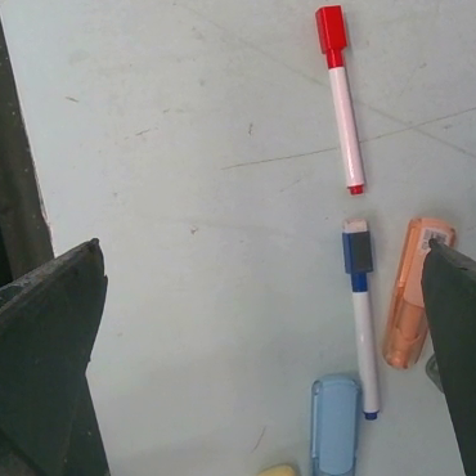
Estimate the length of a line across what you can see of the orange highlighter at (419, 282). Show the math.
Actual size ≈ 8.6 cm
Opposite edges: (399, 368), (435, 218)
Apparent size = sqrt((435 - 399)^2 + (368 - 218)^2) = 154 px
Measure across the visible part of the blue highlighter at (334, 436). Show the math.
Actual size ≈ 2.4 cm
Opposite edges: (312, 436), (357, 437)
Apparent size = sqrt((357 - 312)^2 + (437 - 436)^2) = 45 px
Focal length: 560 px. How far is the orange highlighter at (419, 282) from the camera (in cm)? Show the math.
Distance from the camera = focal length * actual size / apparent size = 560 * 8.6 / 154 = 31.3 cm
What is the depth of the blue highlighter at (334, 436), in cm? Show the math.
Distance from the camera = focal length * actual size / apparent size = 560 * 2.4 / 45 = 29.9 cm
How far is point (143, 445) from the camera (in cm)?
28.8
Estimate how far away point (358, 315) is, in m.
0.306
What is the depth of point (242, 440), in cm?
29.7
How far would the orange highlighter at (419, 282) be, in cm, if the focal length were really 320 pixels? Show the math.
Distance from the camera = focal length * actual size / apparent size = 320 * 8.6 / 154 = 17.9 cm
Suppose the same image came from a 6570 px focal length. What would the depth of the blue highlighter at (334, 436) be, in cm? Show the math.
Distance from the camera = focal length * actual size / apparent size = 6570 * 2.4 / 45 = 350.4 cm
